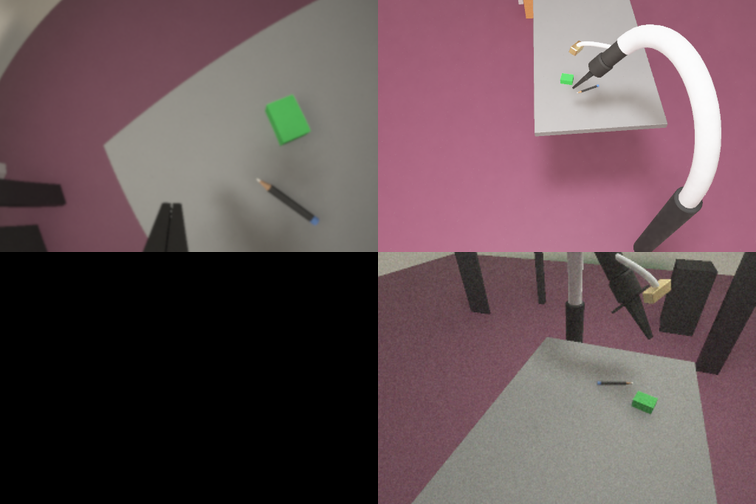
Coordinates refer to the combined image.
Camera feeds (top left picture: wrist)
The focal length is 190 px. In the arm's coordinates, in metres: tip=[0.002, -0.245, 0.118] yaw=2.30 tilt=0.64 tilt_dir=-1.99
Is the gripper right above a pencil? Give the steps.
Pencil: at (290, 203)
Where the gripper would land if lowered vertically: (205, 194)
Offset right in the picture ≈ 0.108 m
Offset up in the picture ≈ -0.013 m
Picture right, in the arm's axes = (cos(yaw), sin(yaw)) = (cos(2.30), sin(2.30)) = (-0.666, 0.746)
Picture up, in the arm's axes = (-sin(yaw), cos(yaw)) = (-0.746, -0.666)
Move = offset right · picture right + offset up · picture up = 0.108 · (-0.666, 0.746) + (-0.013) · (-0.746, -0.666) = (-0.062, 0.089) m
Goal = tip + move = (0.002, -0.245) + (-0.062, 0.089) = (-0.060, -0.156) m
Length of the move = √((-0.062)² + 0.089²) = 0.108 m
Lined up (within 0.02 m)? 0.108 ≥ 0.02, so no
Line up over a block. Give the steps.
Block: at (287, 119)
Where the gripper would land if lowered vertically: (205, 194)
Offset right in the picture ≈ 0.106 m
Offset up in the picture ≈ 0.087 m
Picture right, in the arm's axes = (cos(yaw), sin(yaw)) = (cos(2.30), sin(2.30)) = (-0.666, 0.746)
Picture up, in the arm's axes = (-sin(yaw), cos(yaw)) = (-0.746, -0.666)
Move = offset right · picture right + offset up · picture up = 0.106 · (-0.666, 0.746) + 0.087 · (-0.746, -0.666) = (-0.135, 0.021) m
Goal = tip + move = (0.002, -0.245) + (-0.135, 0.021) = (-0.133, -0.224) m
Length of the move = √((-0.135)² + 0.021²) = 0.137 m
Lined up to begin with (within 0.02 m)? 0.137 ≥ 0.02, so no
